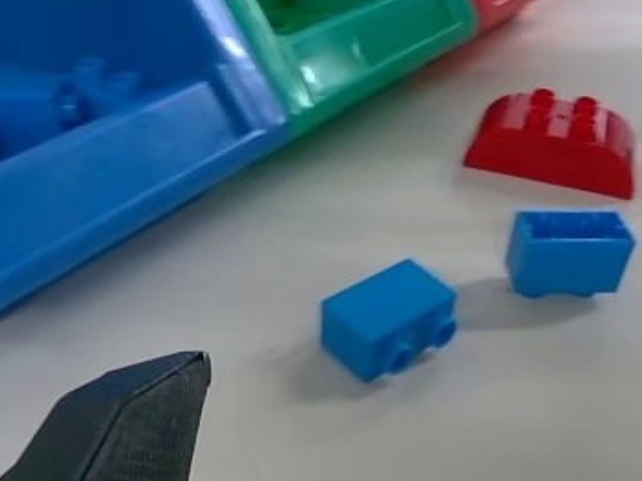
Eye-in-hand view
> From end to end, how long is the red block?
55 millimetres
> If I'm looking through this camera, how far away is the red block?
251 millimetres
